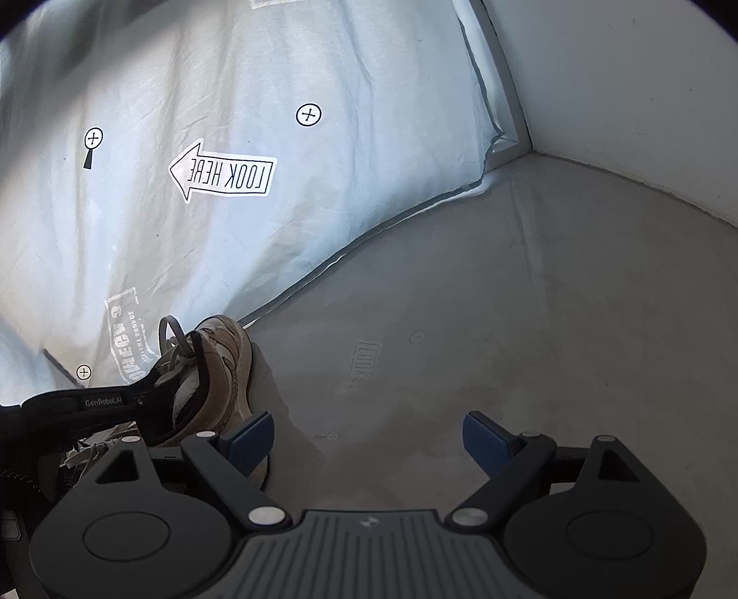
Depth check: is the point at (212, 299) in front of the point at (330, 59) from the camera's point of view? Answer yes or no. No
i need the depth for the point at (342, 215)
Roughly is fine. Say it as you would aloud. Forty-two centimetres
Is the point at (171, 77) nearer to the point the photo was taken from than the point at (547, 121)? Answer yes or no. Yes
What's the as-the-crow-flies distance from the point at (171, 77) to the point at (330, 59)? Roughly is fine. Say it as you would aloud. Nineteen centimetres
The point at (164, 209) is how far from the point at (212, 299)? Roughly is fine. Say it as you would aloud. Thirteen centimetres
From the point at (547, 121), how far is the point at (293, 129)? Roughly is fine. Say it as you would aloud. Thirty-eight centimetres
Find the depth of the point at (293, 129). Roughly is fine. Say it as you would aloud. Thirty-four centimetres
